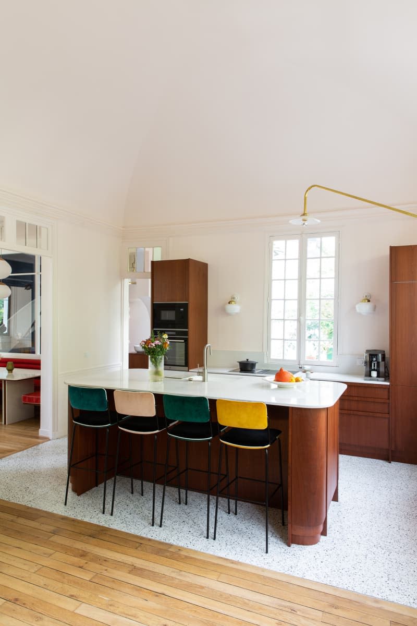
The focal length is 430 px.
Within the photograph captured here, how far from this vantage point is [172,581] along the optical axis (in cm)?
258

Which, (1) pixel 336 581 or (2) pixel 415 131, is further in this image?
(2) pixel 415 131

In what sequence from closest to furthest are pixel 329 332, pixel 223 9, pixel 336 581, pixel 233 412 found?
pixel 336 581
pixel 233 412
pixel 223 9
pixel 329 332

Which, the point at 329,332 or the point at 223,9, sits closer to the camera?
the point at 223,9

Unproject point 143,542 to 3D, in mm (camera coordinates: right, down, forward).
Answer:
(-459, 1610, 3041)

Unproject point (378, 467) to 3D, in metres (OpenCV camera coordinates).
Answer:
(1.83, 1.66, 4.68)

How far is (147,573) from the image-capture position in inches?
105

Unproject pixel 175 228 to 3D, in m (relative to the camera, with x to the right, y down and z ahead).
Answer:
(-0.51, -1.29, 6.62)

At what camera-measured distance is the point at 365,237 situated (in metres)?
5.48

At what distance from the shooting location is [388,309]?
17.6 feet

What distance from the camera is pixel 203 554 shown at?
2895 millimetres

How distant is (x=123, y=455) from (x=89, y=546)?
1.18m

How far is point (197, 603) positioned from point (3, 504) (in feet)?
6.89

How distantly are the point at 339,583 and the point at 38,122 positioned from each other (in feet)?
15.8

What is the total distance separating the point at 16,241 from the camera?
499 cm

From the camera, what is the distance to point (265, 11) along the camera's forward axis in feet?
12.3

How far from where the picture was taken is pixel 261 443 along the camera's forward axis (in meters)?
3.07

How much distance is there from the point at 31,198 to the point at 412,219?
15.0ft

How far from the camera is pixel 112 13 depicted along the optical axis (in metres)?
3.86

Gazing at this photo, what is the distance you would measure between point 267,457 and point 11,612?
1704 millimetres

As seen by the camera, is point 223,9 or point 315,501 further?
point 223,9

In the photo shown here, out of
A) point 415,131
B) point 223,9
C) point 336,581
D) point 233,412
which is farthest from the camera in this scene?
point 415,131

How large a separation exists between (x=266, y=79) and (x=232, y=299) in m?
2.80
